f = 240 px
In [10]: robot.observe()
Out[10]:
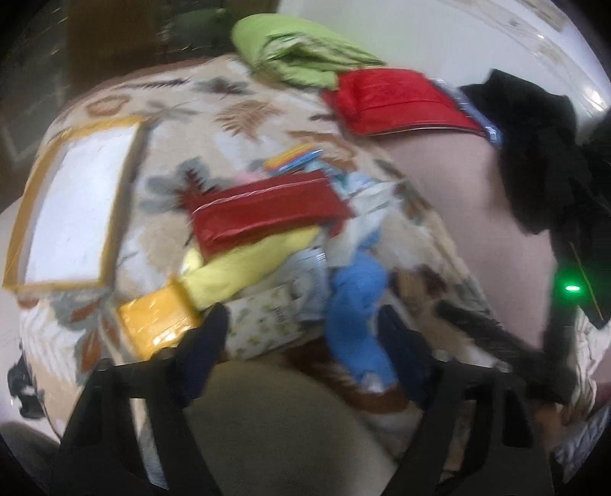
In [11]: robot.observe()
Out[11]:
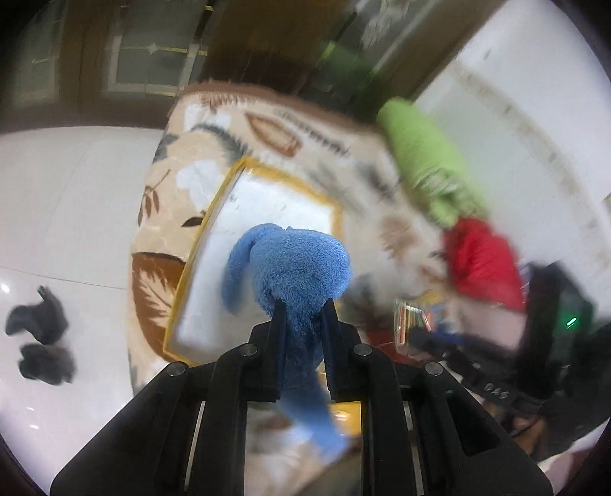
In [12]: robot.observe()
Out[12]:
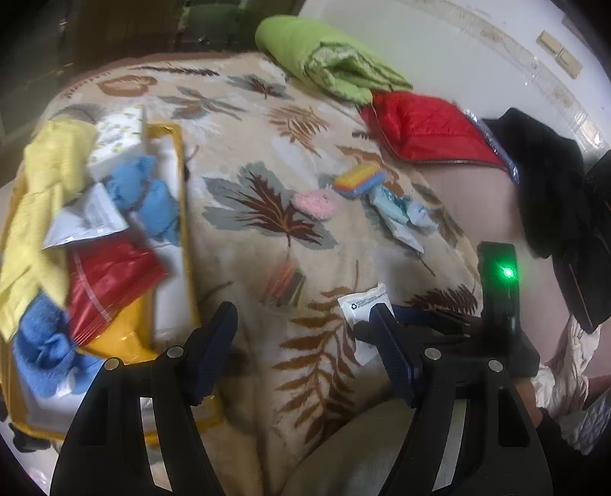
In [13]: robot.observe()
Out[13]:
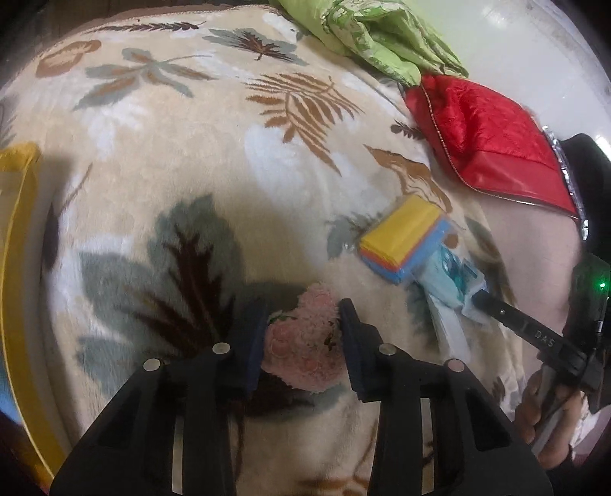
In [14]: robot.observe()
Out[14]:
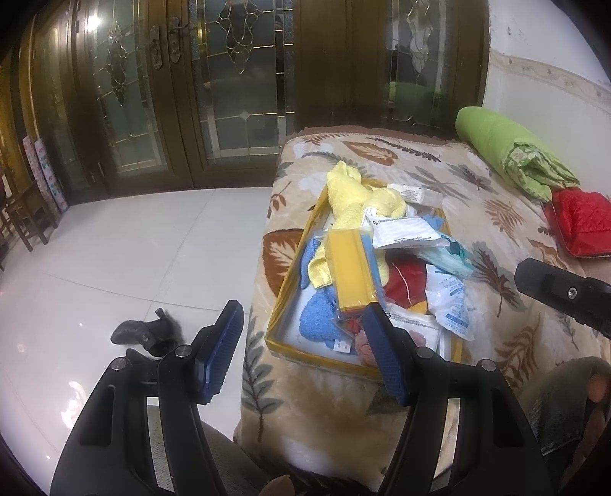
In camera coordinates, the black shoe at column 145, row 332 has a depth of 55 centimeters.
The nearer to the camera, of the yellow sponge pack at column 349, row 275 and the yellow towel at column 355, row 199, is the yellow sponge pack.
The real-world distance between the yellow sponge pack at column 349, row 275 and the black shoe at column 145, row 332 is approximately 65 centimeters.
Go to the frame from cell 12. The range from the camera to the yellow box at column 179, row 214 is 17 centimeters.
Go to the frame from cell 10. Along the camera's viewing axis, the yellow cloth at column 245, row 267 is 21 centimeters out.
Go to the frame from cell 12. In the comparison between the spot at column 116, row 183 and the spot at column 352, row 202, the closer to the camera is the spot at column 116, row 183.
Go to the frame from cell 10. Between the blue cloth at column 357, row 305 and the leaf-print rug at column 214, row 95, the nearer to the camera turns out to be the blue cloth.
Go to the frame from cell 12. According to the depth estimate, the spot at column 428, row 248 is 35 centimeters from the camera.
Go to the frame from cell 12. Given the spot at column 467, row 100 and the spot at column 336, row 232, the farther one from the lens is the spot at column 467, row 100.
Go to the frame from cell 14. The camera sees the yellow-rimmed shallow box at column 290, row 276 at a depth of 23 centimeters.
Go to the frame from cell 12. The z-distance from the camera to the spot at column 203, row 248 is 19 centimeters.
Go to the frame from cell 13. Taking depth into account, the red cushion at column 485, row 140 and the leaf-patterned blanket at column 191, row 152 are 33 centimeters apart.
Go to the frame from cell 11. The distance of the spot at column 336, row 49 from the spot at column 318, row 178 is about 74 centimeters.
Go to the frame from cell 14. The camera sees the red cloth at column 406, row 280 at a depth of 22 centimeters.
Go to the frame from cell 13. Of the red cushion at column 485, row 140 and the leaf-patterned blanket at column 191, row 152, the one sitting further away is the red cushion.
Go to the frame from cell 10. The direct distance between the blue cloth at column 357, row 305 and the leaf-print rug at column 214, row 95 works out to 47 centimeters.
